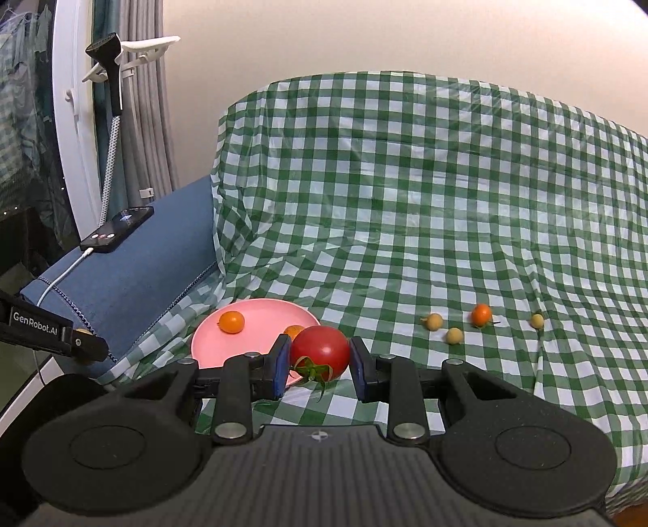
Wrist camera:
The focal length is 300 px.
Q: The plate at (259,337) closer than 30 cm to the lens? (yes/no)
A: no
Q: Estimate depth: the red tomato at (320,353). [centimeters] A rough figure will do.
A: It's roughly 13 cm from the lens.
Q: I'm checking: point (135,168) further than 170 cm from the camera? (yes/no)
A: no
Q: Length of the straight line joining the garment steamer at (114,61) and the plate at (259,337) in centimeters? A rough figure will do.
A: Best guess: 83 cm.
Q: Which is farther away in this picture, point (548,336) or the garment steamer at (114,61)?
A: It's the garment steamer at (114,61).
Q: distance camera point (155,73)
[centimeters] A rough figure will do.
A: About 82 cm from the camera.
